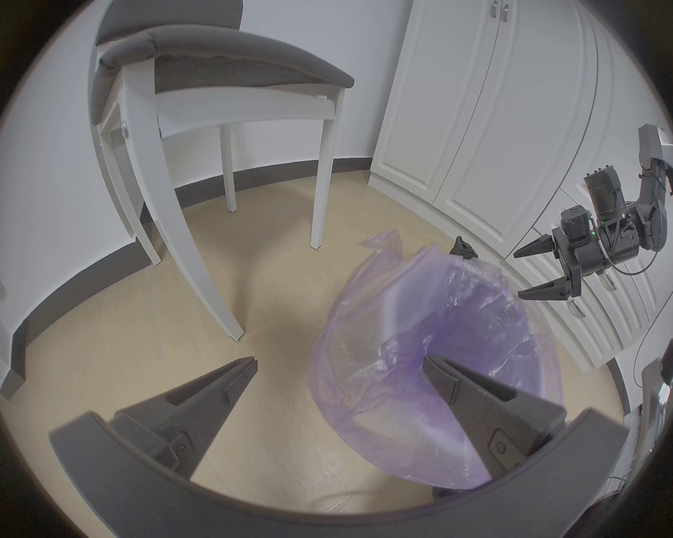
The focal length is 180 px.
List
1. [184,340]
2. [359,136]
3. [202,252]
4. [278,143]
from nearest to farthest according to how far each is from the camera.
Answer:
1. [184,340]
2. [202,252]
3. [278,143]
4. [359,136]

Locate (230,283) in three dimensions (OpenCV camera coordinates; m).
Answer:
(-0.262, 0.033, 0.412)

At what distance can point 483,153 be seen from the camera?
0.488 meters

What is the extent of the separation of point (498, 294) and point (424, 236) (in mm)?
564

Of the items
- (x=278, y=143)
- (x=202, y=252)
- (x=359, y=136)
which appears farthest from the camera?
(x=359, y=136)

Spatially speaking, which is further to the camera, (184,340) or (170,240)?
(184,340)

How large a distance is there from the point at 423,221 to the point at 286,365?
81.8 cm

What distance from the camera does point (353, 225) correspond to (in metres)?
0.671

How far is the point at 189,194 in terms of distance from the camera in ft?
1.867

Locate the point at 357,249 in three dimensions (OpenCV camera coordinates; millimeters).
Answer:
(70, -66, 577)

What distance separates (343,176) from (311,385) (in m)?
1.065

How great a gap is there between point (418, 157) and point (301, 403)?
957 mm

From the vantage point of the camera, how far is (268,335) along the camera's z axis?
1.143 feet

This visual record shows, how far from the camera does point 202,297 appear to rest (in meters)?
0.212

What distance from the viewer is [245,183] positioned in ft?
2.360

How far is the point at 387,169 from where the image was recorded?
83.1cm

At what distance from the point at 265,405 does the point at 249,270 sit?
31.8 centimetres

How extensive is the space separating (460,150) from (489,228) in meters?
0.335

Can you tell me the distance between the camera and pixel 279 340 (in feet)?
1.130

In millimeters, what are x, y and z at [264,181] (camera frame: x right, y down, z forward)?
(-338, -423, 774)

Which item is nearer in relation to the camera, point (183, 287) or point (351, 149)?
point (183, 287)

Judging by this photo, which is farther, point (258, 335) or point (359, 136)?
point (359, 136)

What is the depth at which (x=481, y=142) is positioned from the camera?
1.553 feet
